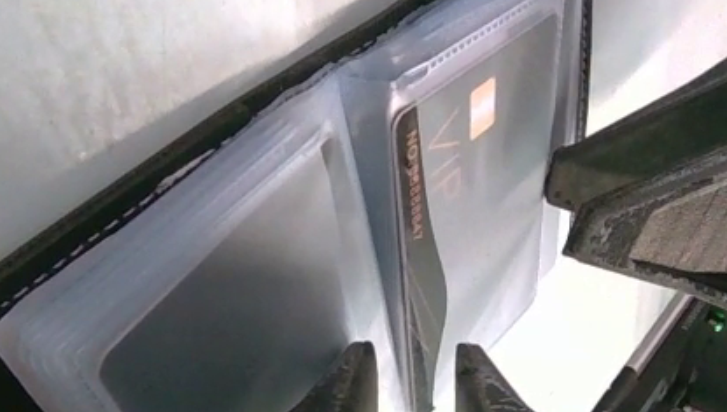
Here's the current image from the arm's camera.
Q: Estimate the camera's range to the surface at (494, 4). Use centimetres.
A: Roughly 14.7 cm.
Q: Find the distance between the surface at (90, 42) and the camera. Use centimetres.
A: That's 10.0 cm.
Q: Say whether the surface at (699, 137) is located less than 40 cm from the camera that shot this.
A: Yes.
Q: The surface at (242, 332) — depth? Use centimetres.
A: Looks like 12.2 cm.
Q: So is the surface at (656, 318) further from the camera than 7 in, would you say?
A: Yes.
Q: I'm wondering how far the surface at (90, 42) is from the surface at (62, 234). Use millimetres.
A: Roughly 25 mm.
